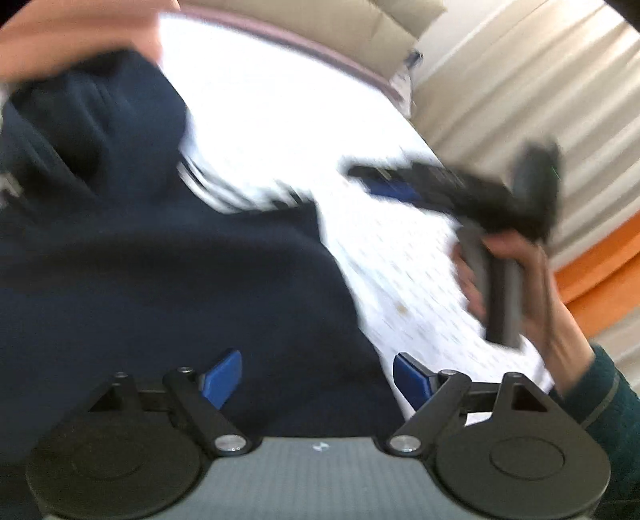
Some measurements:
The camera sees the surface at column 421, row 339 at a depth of 31.0cm.
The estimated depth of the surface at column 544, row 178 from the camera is 16.7cm.
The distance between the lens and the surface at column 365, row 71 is 102.6cm.
